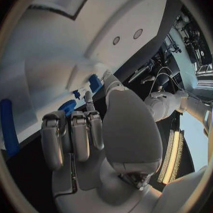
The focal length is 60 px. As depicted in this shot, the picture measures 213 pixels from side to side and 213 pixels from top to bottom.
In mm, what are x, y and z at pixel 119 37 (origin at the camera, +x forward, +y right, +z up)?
(72, 20, 81)

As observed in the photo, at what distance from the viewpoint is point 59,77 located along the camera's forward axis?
72 millimetres

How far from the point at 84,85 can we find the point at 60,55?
8.8 centimetres

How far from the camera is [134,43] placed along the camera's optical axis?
0.351 ft

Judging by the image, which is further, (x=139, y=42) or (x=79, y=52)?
(x=139, y=42)

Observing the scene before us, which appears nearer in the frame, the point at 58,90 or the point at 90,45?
the point at 90,45

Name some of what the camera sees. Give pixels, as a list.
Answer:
- long blue bar (8, 126)

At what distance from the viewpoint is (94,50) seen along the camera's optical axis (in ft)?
0.233

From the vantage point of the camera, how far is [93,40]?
0.199ft

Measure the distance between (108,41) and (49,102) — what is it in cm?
13.1

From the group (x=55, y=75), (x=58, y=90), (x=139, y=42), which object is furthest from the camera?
(x=139, y=42)

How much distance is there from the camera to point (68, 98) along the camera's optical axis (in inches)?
5.91

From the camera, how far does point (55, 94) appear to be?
0.304 ft

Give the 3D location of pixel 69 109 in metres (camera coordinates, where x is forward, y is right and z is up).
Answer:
(0.167, -0.108, -0.007)

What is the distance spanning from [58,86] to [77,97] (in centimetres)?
6.0

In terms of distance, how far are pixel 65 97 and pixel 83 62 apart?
0.090 m

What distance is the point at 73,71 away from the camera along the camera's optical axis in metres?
0.084

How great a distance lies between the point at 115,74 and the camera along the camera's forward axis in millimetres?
237
